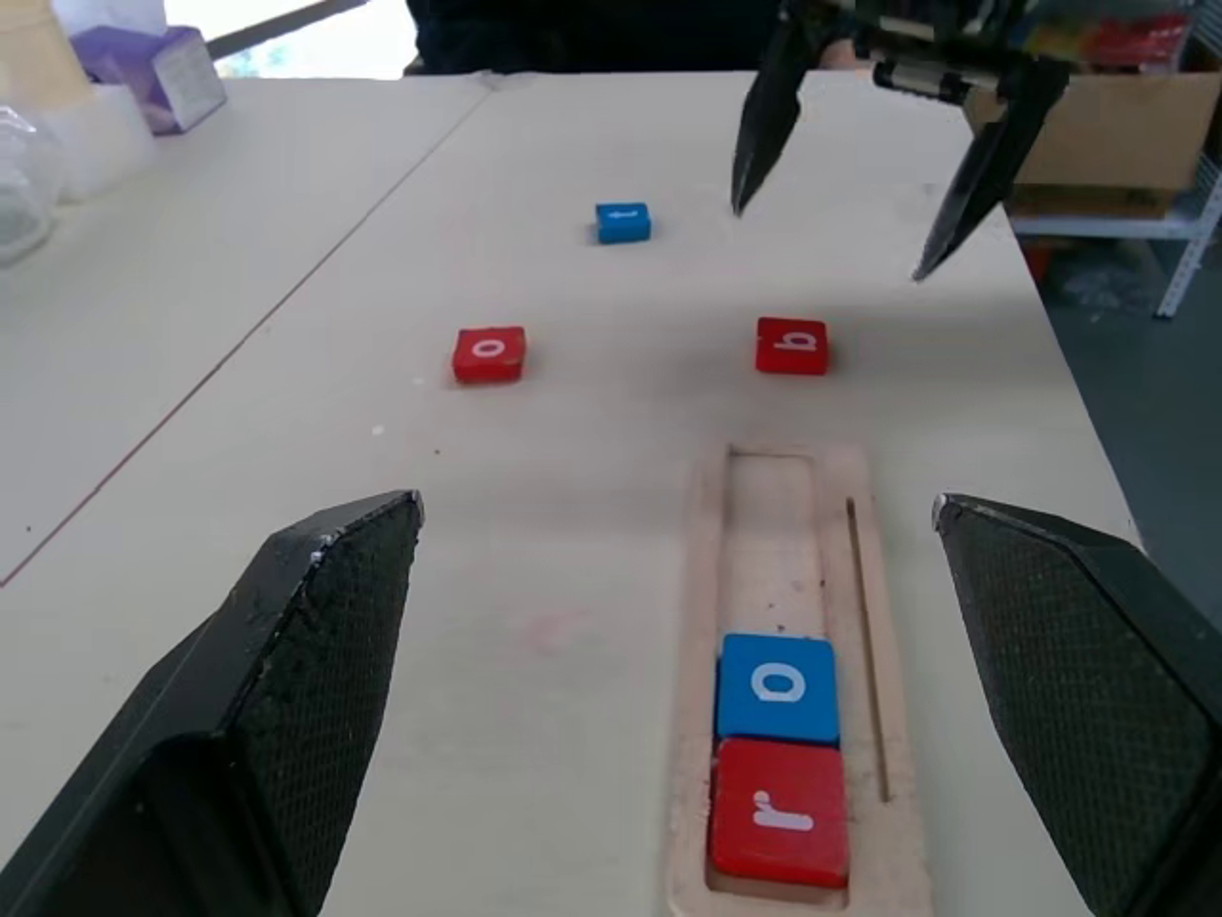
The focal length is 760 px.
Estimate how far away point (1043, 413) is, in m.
0.286
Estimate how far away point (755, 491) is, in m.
0.259
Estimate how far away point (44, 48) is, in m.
0.473
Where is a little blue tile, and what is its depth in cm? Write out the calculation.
Pixel: (621, 224)
Endpoints: (596, 223), (652, 223)
Apparent span = 652 − 596 = 56 px
True span ≈ 3.0 cm
Depth = focal length × true span / apparent span = 760 × 3.0 / 56 = 40.7 cm
